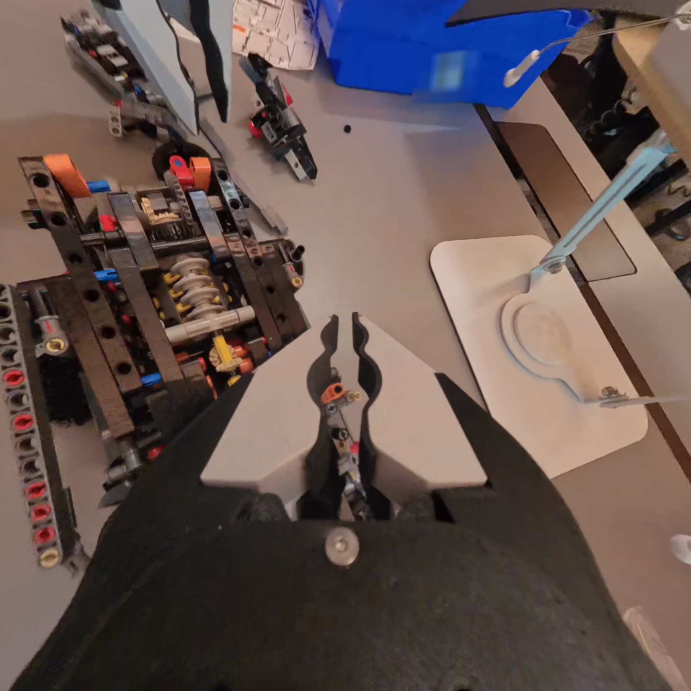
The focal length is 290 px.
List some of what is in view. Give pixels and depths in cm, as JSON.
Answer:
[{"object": "black chassis", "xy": [157, 284], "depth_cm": 13.5}]

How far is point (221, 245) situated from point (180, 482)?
0.117 m

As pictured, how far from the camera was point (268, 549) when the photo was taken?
49mm

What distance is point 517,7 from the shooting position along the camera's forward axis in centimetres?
21.5

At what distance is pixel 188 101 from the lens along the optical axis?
0.596 feet

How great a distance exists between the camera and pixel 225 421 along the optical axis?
0.077m

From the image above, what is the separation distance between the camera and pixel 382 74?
1.106 feet

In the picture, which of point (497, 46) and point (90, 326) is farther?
point (497, 46)

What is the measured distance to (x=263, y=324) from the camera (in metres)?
0.148

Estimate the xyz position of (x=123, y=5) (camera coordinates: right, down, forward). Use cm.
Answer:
(-10.7, -16.3, 13.9)

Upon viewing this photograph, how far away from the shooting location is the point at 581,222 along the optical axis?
235 millimetres

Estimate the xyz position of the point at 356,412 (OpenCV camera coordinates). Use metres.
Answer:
(0.008, 0.050, 0.214)

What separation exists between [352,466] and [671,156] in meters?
2.558

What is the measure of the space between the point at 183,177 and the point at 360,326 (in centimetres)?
12.3

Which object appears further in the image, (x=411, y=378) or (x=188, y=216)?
(x=188, y=216)

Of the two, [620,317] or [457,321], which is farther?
[620,317]

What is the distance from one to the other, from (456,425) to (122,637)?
0.073 m

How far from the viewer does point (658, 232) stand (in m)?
1.387
